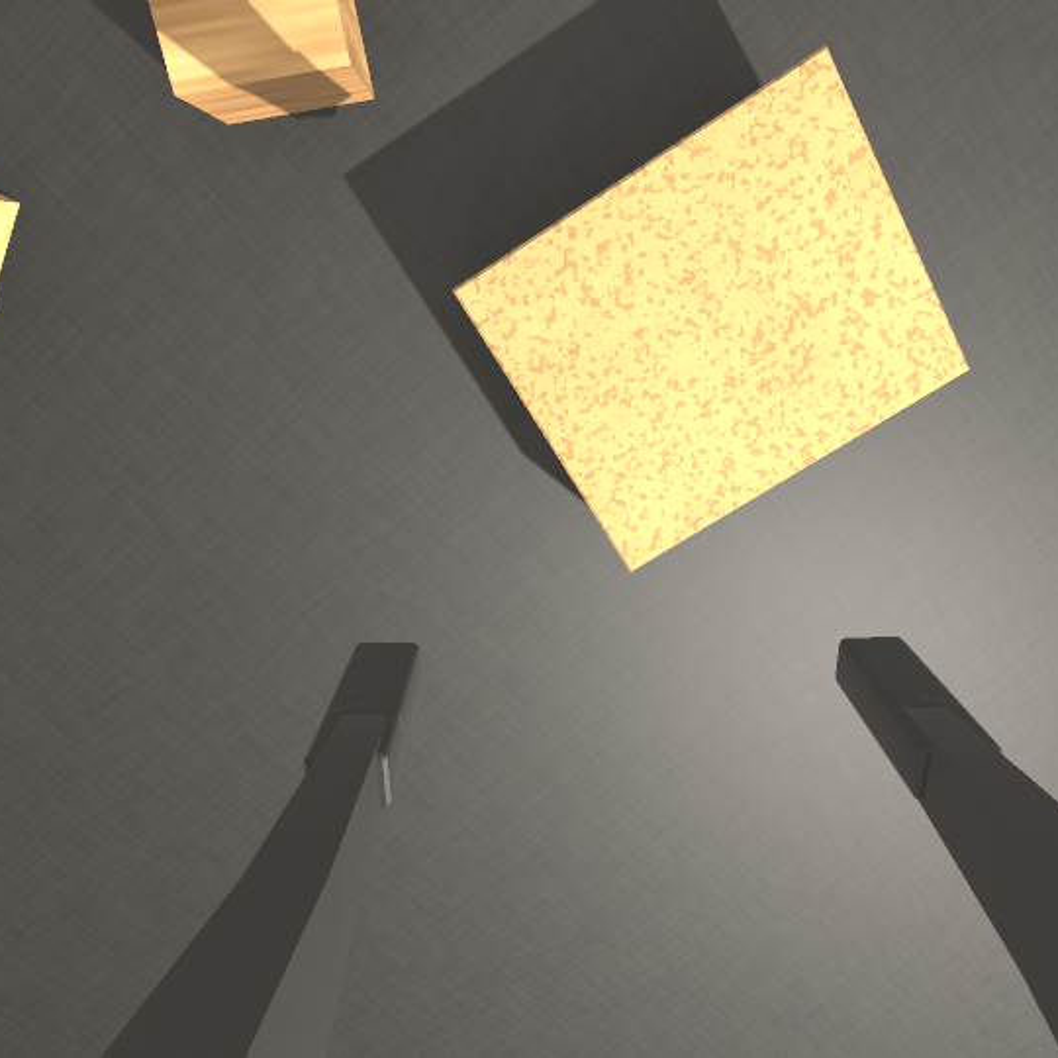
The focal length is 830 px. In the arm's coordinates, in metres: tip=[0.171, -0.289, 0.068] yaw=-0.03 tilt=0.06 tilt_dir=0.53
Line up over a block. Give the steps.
Block: at (263, 55)
Going straight down, the gripper lands at: (557, 453)
Offset right in the image: about -0.072 m
Offset up in the image: about 0.107 m
Image right, in the arm's axes = (cos(yaw), sin(yaw)) = (cos(-0.03), sin(-0.03)) = (1.000, -0.030)
Image up, in the arm's axes = (-sin(yaw), cos(yaw)) = (0.030, 1.000)
Move = offset right * image right + offset up * image up = -0.072 * (1.000, -0.030) + 0.107 * (0.030, 1.000) = (-0.069, 0.109) m
Target = tip + move = (0.171, -0.289) + (-0.069, 0.109) = (0.102, -0.180) m
Distance to move = sqrt((-0.069)^2 + 0.109^2) = 0.129 m
Lined up to begin with (within 0.02 m)? 0.129 >= 0.02, so no
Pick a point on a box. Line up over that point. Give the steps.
Box: at (720, 314)
Going straight down, the gripper lands at: (557, 453)
Offset right in the image: about 0.039 m
Offset up in the image: about 0.047 m
Image right, in the arm's axes = (cos(yaw), sin(yaw)) = (cos(-0.03), sin(-0.03)) = (1.000, -0.030)
Image up, in the arm's axes = (-sin(yaw), cos(yaw)) = (0.030, 1.000)
Move = offset right * image right + offset up * image up = 0.039 * (1.000, -0.030) + 0.047 * (0.030, 1.000) = (0.040, 0.046) m
Target = tip + move = (0.171, -0.289) + (0.040, 0.046) = (0.211, -0.243) m
Distance to move = sqrt(0.040^2 + 0.046^2) = 0.061 m
Lined up to begin with (within 0.02 m)? 0.061 >= 0.02, so no
